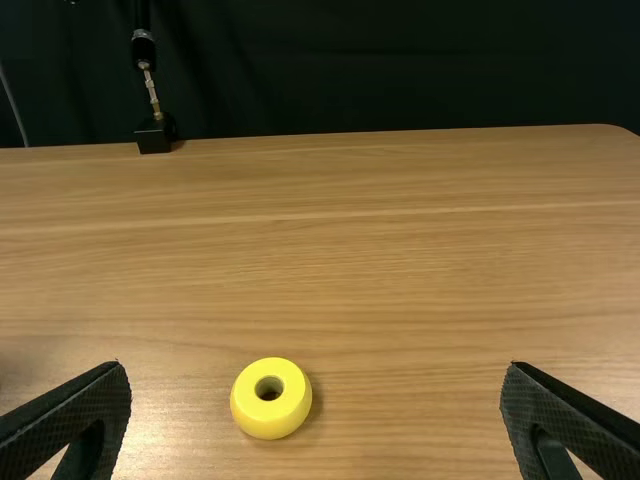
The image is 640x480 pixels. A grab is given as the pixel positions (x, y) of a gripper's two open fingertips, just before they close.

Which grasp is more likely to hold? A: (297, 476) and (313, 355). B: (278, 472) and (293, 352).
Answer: B

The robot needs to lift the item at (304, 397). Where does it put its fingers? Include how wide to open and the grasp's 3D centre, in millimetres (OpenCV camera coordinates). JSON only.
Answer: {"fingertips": [[216, 418], [328, 391]], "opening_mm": 70, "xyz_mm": [-25, 101, 239]}

